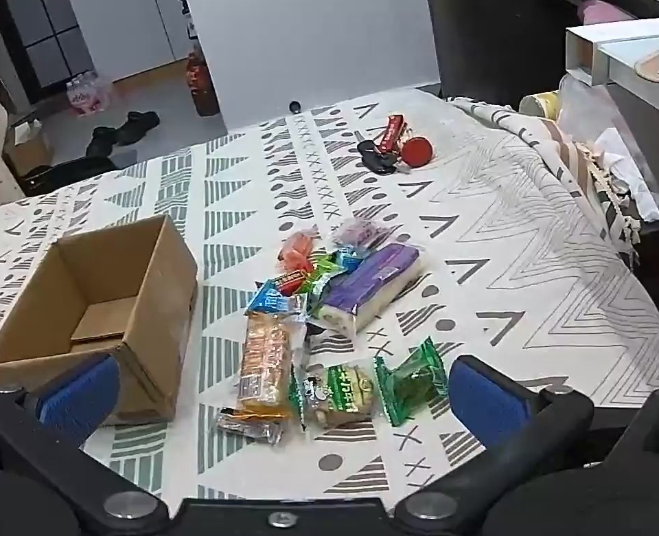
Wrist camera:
[INFO] the red fob located at (419, 151) distance to camera: 64 cm
[INFO] the blue packet located at (271, 297) distance to camera: 47 cm
[INFO] estimated 3D distance, the surface at (533, 54) to the purple pack located at (371, 286): 53 cm
[INFO] depth to the surface at (82, 400): 10 cm
[INFO] farther of the orange cracker pack located at (263, 358) and the purple pack located at (371, 286): The purple pack
